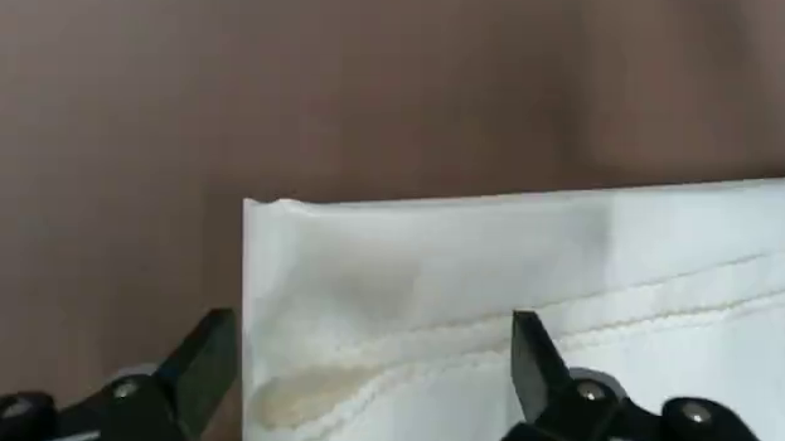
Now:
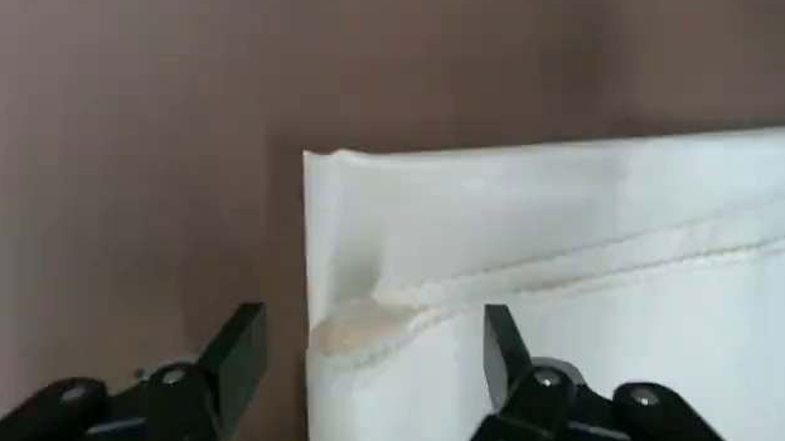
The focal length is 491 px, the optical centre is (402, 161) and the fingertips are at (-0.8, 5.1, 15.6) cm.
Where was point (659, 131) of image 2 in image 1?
[622, 181]
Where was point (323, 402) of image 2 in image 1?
out of view
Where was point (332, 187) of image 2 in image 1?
[273, 236]
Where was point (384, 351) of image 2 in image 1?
[335, 420]
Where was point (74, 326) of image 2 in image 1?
out of view
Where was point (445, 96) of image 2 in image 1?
[399, 143]
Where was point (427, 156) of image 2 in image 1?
[383, 207]
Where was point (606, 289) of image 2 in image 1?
[577, 348]
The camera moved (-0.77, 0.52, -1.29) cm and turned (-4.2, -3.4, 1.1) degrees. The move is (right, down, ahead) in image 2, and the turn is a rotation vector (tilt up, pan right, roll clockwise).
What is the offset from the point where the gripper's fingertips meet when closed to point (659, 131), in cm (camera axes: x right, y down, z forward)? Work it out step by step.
In image 1: (622, 181)
Lens distortion: small
Corrected for the turn = (622, 181) rotated by (4.2, 3.4, -1.1) degrees = (658, 140)
Shift in y = 140 - 131 = 9 px, too small to triangulate
Depth ~ 22.7 cm
Right of the camera = (x - centre x) * depth / focal length = (659 - 402) * 22.7 / 491 = 11.9 cm
Down from the camera = (y - centre y) * depth / focal length = (131 - 161) * 22.7 / 491 = -1.4 cm
Offset = (right, down, depth) - fingertips = (11.9, -1.4, 22.7) - (-0.8, 5.1, 15.6) = (12.7, -6.5, 7.1) cm
Would closing now pinch that exact spot? no
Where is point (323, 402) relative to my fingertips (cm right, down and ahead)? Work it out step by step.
In image 1: out of view, so can't triangulate
Depth ~ 18.2 cm
Right of the camera = (x - centre x) * depth / focal length = (323 - 402) * 18.2 / 491 = -2.9 cm
Down from the camera = (y - centre y) * depth / focal length = (402 - 161) * 18.2 / 491 = 8.9 cm
Offset = (right, down, depth) - fingertips = (-2.9, 8.9, 18.2) - (-0.8, 5.1, 15.6) = (-2.1, 3.8, 2.6) cm
Would closing now pinch that exact spot? no
